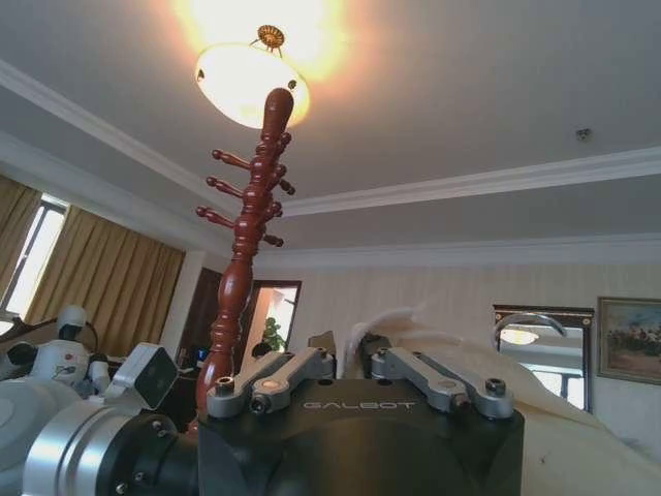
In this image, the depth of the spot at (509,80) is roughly 2.08 m.
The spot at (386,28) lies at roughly 1.93 m from the camera.
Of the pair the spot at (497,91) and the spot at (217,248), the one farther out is the spot at (217,248).
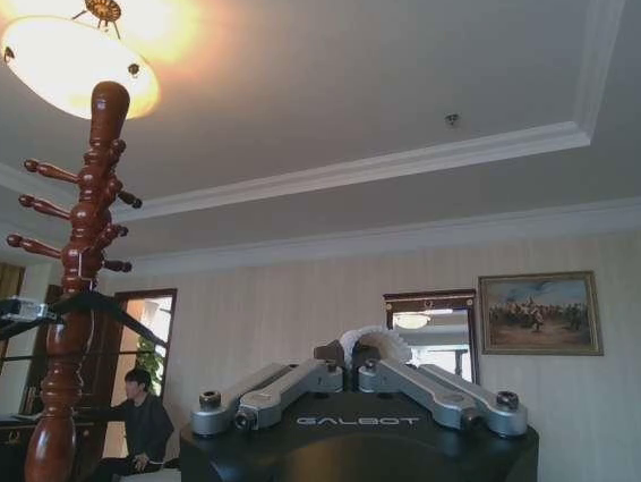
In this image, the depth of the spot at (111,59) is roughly 1.68 m.
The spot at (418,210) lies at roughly 3.61 m from the camera.
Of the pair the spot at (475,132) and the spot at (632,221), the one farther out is the spot at (632,221).
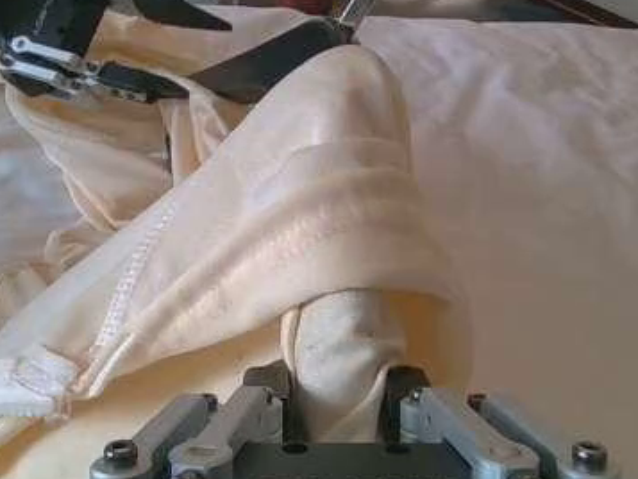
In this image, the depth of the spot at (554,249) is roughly 0.55 m.
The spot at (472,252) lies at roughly 0.52 m from the camera.
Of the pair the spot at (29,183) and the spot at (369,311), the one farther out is the spot at (29,183).
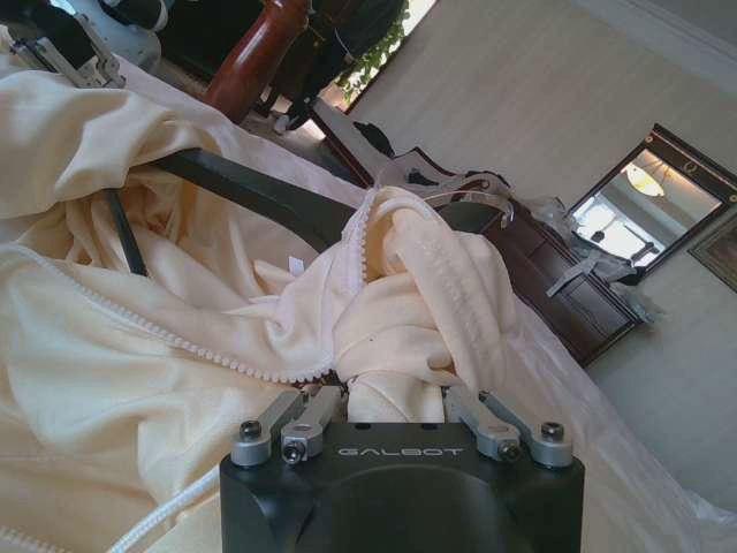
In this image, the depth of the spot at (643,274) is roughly 3.07 m.
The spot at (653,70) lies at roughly 3.24 m from the camera.
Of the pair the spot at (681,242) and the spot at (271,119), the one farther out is the spot at (271,119).
